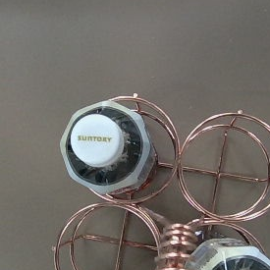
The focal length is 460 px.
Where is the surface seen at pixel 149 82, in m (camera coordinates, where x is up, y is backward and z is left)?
(0.056, -0.494, -0.016)

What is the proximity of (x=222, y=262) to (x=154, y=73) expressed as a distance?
10.07 inches

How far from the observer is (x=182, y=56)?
49.5 centimetres

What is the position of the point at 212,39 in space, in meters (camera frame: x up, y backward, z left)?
(0.101, -0.496, -0.083)

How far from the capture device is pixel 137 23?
0.504 m

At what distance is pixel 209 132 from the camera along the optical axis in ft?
1.582

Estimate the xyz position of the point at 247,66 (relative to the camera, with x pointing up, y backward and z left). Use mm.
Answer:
(72, -489, -119)

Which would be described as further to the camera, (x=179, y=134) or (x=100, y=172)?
(x=179, y=134)

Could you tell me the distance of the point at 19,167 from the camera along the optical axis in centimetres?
49.0

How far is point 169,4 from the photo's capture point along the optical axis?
1.655 feet

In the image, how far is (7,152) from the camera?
19.42 inches

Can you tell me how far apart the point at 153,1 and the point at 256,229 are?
26.6 cm

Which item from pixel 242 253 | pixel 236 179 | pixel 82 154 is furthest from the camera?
pixel 236 179

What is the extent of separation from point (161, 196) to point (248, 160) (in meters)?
0.098

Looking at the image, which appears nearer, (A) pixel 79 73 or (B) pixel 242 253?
(B) pixel 242 253

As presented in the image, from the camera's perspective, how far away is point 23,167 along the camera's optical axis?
0.490m

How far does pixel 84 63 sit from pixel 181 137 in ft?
0.434

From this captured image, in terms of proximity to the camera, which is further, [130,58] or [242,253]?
[130,58]

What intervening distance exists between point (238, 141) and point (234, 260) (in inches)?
8.20

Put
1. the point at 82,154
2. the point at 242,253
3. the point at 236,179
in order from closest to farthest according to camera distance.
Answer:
the point at 82,154
the point at 242,253
the point at 236,179

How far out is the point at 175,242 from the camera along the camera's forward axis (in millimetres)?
311

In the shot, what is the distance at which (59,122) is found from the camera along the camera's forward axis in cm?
49.4

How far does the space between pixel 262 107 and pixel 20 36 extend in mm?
272
